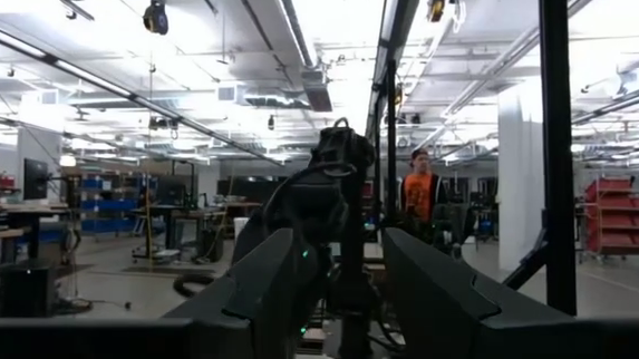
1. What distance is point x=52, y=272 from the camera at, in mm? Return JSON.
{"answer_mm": 2963}
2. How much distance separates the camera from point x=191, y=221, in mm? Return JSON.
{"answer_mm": 5506}
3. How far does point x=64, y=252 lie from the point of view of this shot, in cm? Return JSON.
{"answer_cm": 381.4}
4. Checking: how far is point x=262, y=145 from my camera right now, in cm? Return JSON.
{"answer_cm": 563.2}
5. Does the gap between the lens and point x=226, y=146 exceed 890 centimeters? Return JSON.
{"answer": false}
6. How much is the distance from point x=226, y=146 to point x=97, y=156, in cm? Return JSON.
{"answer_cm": 192.6}
